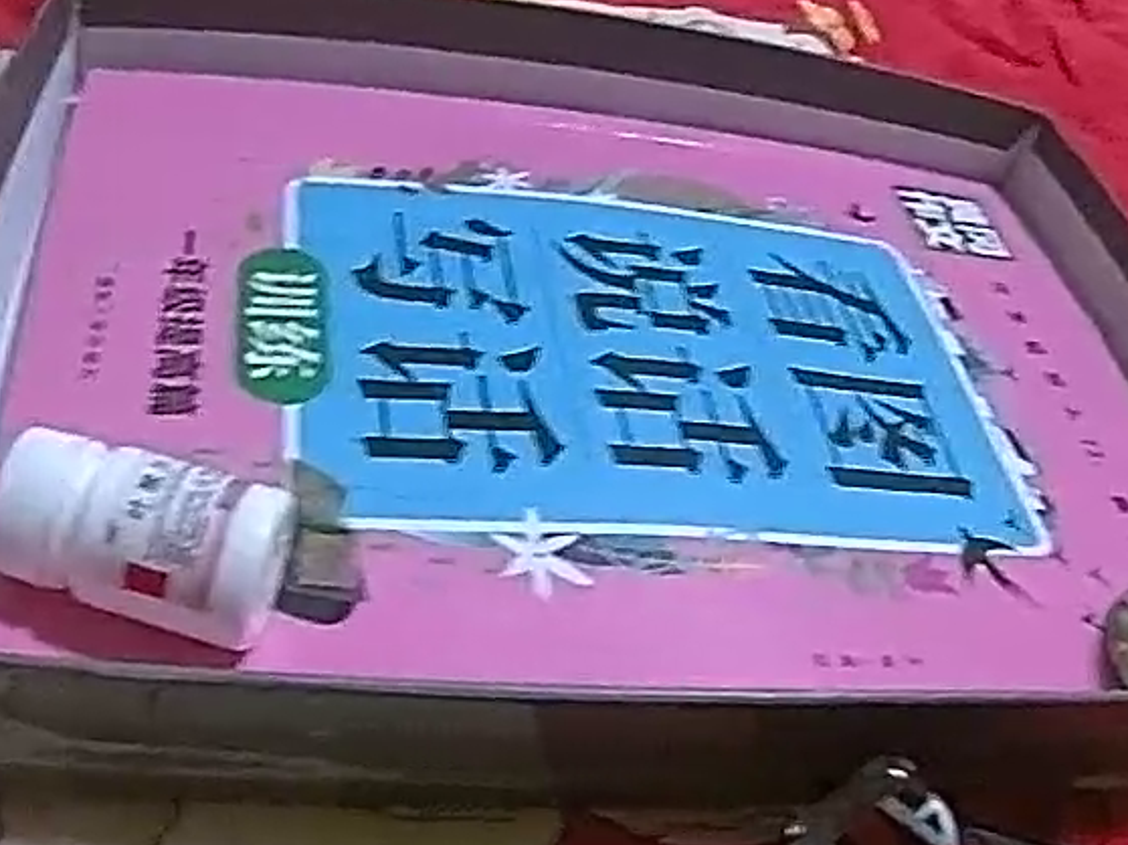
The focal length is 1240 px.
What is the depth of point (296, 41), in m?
0.314
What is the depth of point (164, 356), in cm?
24.3
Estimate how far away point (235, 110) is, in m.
0.304
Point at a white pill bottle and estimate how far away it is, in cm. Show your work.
Position in the image: (162, 540)
Edge pixels: (110, 609), (162, 454)
Apparent size = √((162 - 110)² + (609 - 454)²) = 163 px
Real size ≈ 2.6 cm
Depth = focal length · real size / apparent size = 1240 · 2.6 / 163 = 19.8 cm
